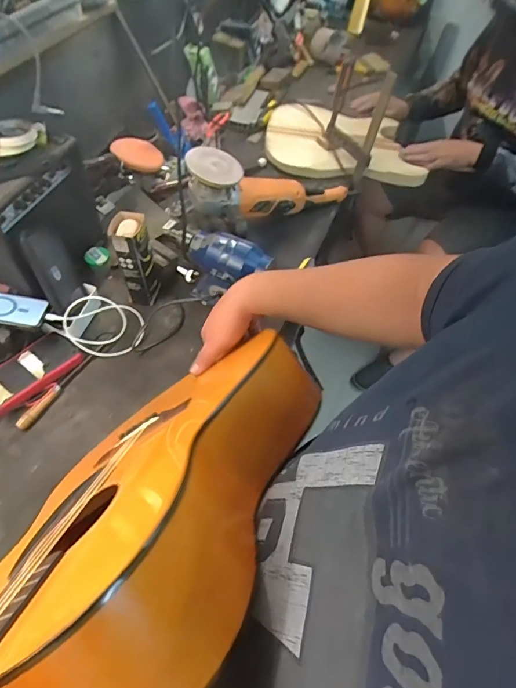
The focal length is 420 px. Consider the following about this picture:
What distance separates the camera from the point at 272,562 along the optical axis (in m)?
0.305

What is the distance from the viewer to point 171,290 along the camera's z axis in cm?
96.0

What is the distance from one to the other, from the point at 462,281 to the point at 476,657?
0.258 metres

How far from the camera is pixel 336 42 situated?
183.2cm

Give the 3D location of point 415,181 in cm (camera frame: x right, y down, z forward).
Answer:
(45.0, -46.4, 119.9)

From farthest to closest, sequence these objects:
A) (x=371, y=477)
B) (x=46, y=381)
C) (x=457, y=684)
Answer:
(x=46, y=381) > (x=371, y=477) > (x=457, y=684)

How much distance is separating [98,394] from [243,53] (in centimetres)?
117.6

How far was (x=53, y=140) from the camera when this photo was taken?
0.745 metres

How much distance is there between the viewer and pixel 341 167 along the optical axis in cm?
118.4

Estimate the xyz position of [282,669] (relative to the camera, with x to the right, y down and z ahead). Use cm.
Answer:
(1.5, 20.0, 26.0)

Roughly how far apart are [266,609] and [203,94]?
134.0cm

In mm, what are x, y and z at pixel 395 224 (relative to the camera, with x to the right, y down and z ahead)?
(584, -508, 1785)

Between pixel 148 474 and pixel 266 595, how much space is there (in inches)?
5.46

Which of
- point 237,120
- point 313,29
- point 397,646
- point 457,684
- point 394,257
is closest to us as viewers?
point 457,684

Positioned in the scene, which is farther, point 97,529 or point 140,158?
point 140,158

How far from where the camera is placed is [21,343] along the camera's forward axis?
30.51 inches

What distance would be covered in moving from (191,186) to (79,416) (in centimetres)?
52.3

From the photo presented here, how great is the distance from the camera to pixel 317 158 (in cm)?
128.0

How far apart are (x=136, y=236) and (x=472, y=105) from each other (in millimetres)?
1293

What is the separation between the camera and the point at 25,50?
0.647m

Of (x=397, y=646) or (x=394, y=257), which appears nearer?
(x=397, y=646)

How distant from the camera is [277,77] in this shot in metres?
1.456

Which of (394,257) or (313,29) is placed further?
(313,29)
